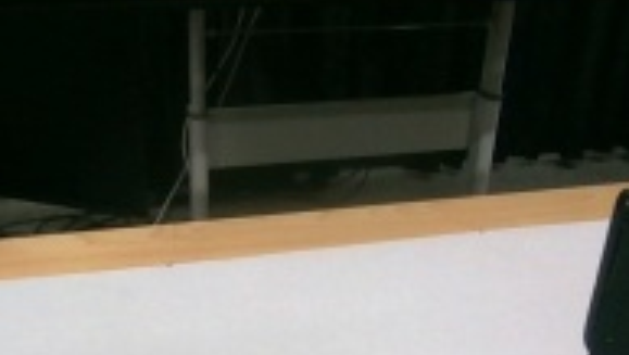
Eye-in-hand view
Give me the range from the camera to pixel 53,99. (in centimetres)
The depth is 188.2 centimetres.
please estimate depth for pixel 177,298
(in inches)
Looks like 15.0 inches.
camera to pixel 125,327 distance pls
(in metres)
It's roughly 0.350 metres from the lens.
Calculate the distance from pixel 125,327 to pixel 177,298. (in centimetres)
Close to 3.9 centimetres.
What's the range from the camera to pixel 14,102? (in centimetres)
Close to 188.6 centimetres.
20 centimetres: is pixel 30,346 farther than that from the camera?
yes
